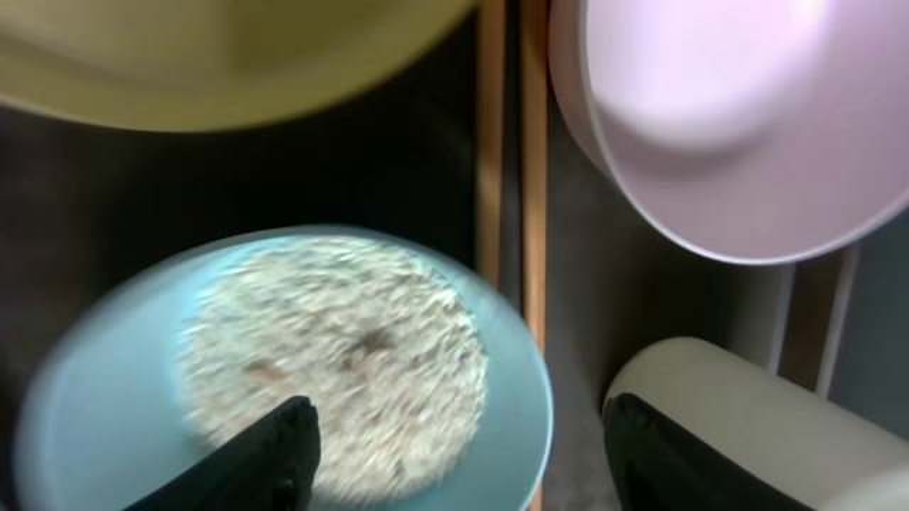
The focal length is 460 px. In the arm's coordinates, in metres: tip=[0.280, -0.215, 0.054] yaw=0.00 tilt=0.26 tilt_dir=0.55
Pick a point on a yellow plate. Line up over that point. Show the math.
Yellow plate: at (149, 64)
Spot straight below the gripper: (415, 307)
Error right in the picture ≈ -0.066 m
Error up in the picture ≈ 0.071 m
Picture right, in the arm's axes = (cos(yaw), sin(yaw)) = (cos(0.00), sin(0.00)) = (1.000, 0.000)
Picture up, in the arm's axes = (-sin(yaw), cos(yaw)) = (0.000, 1.000)
Move = error right · picture right + error up · picture up = -0.066 · (1.000, 0.000) + 0.071 · (0.000, 1.000) = (-0.066, 0.071) m
New position = tip + move = (0.280, -0.215) + (-0.066, 0.071) = (0.214, -0.144) m
Distance to move = √((-0.066)² + 0.071²) = 0.097 m
Lined up already (within 0.02 m)? 0.097 ≥ 0.02, so no
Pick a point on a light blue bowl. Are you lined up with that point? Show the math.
Light blue bowl: at (105, 444)
Spot straight below the gripper: (415, 307)
Error right in the picture ≈ -0.087 m
Error up in the picture ≈ -0.026 m
Picture right, in the arm's axes = (cos(yaw), sin(yaw)) = (cos(0.00), sin(0.00)) = (1.000, 0.000)
Picture up, in the arm's axes = (-sin(yaw), cos(yaw)) = (0.000, 1.000)
Move = error right · picture right + error up · picture up = -0.087 · (1.000, 0.000) + (-0.026) · (0.000, 1.000) = (-0.087, -0.026) m
New position = tip + move = (0.280, -0.215) + (-0.087, -0.026) = (0.193, -0.241) m
Distance to move = √((-0.087)² + (-0.026)²) = 0.091 m
Lined up (within 0.02 m)? 0.091 ≥ 0.02, so no
